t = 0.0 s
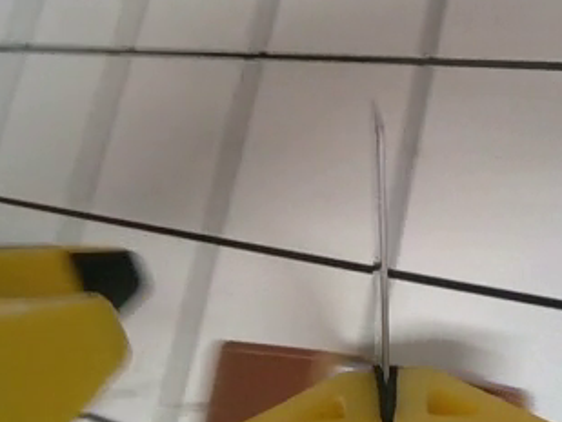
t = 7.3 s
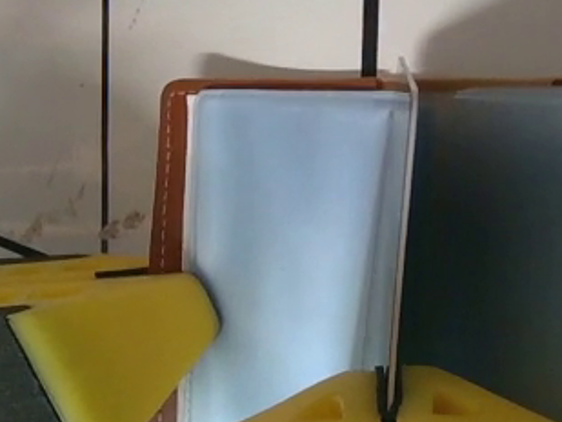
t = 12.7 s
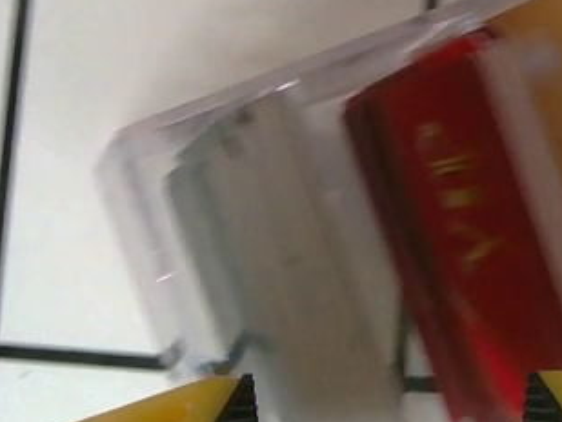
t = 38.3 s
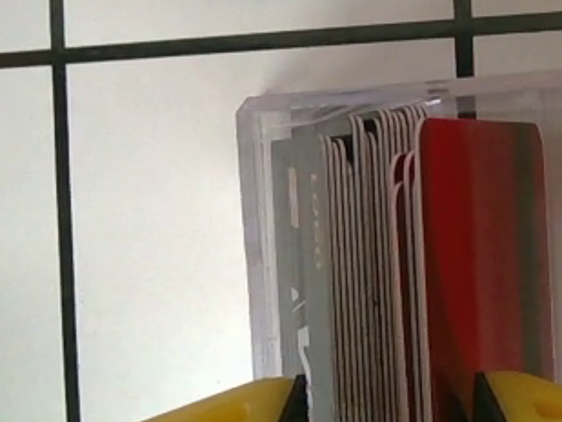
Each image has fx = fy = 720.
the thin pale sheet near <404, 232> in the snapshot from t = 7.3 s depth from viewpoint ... 11.6 centimetres.
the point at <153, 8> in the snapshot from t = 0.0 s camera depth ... 43.5 centimetres.
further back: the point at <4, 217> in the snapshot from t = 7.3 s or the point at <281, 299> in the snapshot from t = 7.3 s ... The point at <4, 217> in the snapshot from t = 7.3 s.
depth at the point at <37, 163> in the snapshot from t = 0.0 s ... 45.9 centimetres.
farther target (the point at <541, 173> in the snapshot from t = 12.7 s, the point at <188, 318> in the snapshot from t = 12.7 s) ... The point at <188, 318> in the snapshot from t = 12.7 s.
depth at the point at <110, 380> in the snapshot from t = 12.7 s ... 18.4 centimetres.
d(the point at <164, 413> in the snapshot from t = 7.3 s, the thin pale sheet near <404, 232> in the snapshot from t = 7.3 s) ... 9.0 centimetres.
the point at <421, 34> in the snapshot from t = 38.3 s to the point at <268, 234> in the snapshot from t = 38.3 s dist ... 5.7 centimetres.
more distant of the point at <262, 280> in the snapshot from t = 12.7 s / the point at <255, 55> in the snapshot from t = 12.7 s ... The point at <255, 55> in the snapshot from t = 12.7 s.
